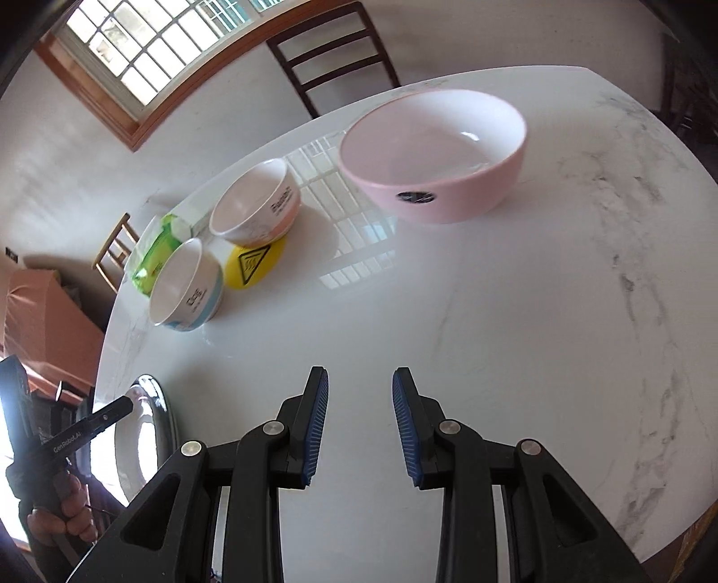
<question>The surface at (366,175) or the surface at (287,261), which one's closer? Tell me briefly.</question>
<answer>Should be the surface at (366,175).</answer>
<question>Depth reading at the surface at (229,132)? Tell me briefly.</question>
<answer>The camera is 88 centimeters from the surface at (229,132).</answer>
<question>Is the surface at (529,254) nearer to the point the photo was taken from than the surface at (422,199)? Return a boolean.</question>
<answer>false</answer>
